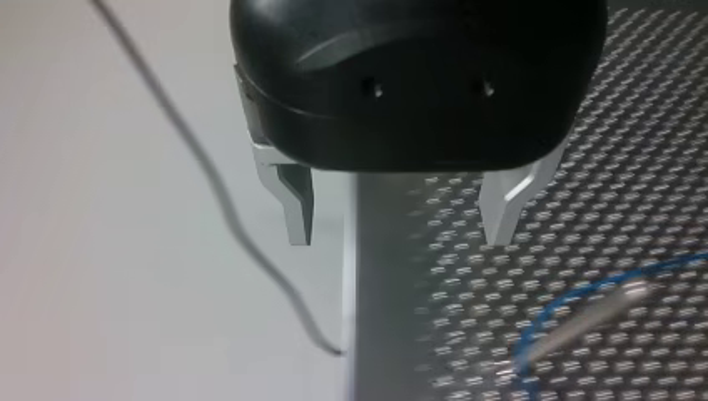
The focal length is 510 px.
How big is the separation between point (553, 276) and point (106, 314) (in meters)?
0.328

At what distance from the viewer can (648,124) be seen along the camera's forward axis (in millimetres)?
475

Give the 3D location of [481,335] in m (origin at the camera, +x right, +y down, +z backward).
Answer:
(0.088, 0.085, -0.365)

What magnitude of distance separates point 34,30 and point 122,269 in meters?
0.276

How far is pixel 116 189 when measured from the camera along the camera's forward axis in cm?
39.9

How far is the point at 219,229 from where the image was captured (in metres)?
0.390

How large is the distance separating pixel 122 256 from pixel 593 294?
0.353m

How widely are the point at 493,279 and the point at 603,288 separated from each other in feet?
0.284

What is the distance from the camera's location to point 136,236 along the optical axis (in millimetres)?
381

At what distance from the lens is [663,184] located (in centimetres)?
44.5

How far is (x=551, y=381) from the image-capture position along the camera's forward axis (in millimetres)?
355

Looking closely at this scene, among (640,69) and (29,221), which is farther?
(640,69)

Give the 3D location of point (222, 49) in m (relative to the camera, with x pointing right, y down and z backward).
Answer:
(-0.131, -0.160, -0.486)

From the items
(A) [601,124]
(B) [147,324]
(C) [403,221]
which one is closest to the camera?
(B) [147,324]

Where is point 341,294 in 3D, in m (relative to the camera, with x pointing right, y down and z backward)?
(-0.014, 0.058, -0.374)

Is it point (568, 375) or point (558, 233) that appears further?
point (558, 233)

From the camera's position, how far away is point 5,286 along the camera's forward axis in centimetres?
35.4

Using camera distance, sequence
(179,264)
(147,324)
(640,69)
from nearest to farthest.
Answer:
(147,324), (179,264), (640,69)

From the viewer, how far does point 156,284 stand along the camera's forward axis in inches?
14.35

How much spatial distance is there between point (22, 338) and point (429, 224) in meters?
0.297

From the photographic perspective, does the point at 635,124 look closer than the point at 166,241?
No

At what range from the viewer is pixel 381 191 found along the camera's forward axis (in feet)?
1.361

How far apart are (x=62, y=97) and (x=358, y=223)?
0.928 ft
